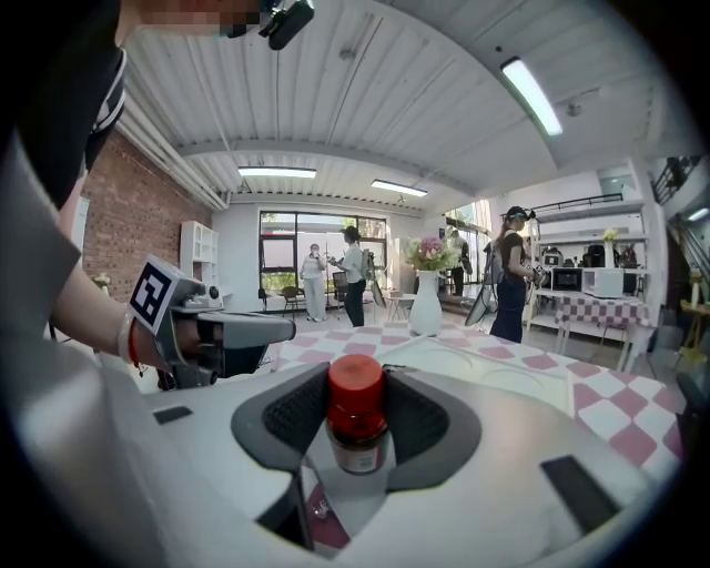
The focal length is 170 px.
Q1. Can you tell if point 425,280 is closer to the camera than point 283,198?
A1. yes

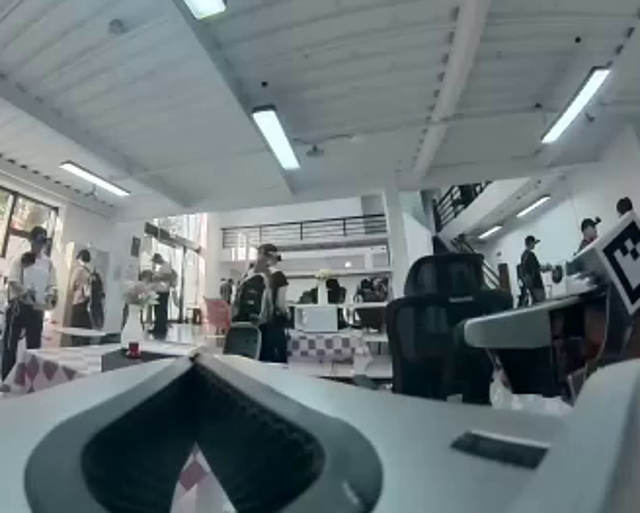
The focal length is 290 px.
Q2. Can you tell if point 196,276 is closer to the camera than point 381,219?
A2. yes

